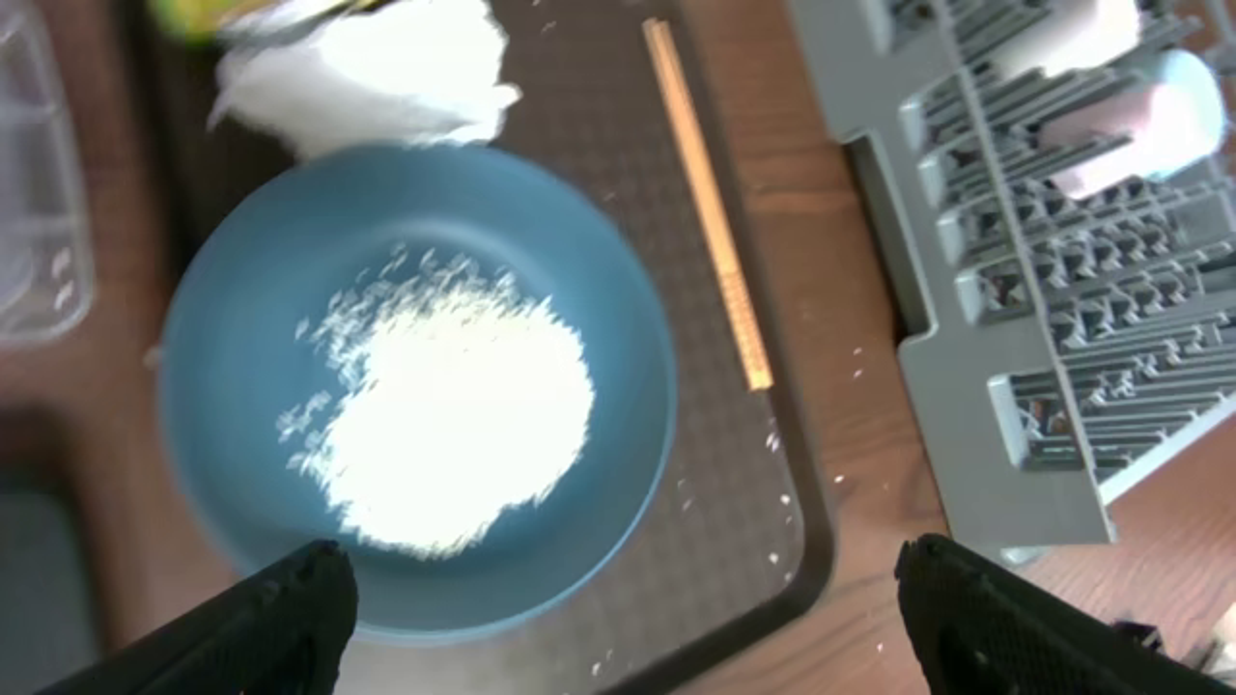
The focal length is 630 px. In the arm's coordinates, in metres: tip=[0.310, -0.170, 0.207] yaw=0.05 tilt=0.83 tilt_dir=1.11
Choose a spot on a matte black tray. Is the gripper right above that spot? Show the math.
Matte black tray: pixel (719, 570)
Where the gripper would land: (396, 524)
Offset right in the picture ≈ 0.175 m
Offset up in the picture ≈ -0.026 m
Picture right, in the arm's axes = (cos(yaw), sin(yaw)) = (cos(0.05), sin(0.05)) = (0.999, 0.050)
Picture up, in the arm's axes = (-sin(yaw), cos(yaw)) = (-0.050, 0.999)
Move = offset right * picture right + offset up * picture up = 0.175 * (0.999, 0.050) + (-0.026) * (-0.050, 0.999) = (0.176, -0.017) m
Target = tip + move = (0.310, -0.170) + (0.176, -0.017) = (0.486, -0.187) m
Length of the move = sqrt(0.176^2 + (-0.017)^2) = 0.177 m
Lined up (within 0.02 m)? 0.177 >= 0.02, so no
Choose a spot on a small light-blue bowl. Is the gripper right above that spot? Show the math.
Small light-blue bowl: pixel (466, 201)
Where the gripper would land: (396, 524)
Offset right in the picture ≈ 0.014 m
Offset up in the picture ≈ 0.145 m
Picture right, in the arm's axes = (cos(yaw), sin(yaw)) = (cos(0.05), sin(0.05)) = (0.999, 0.050)
Picture up, in the arm's axes = (-sin(yaw), cos(yaw)) = (-0.050, 0.999)
Move = offset right * picture right + offset up * picture up = 0.014 * (0.999, 0.050) + 0.145 * (-0.050, 0.999) = (0.007, 0.146) m
Target = tip + move = (0.310, -0.170) + (0.007, 0.146) = (0.317, -0.024) m
Length of the move = sqrt(0.007^2 + 0.146^2) = 0.146 m
Lined up (within 0.02 m)? 0.146 >= 0.02, so no
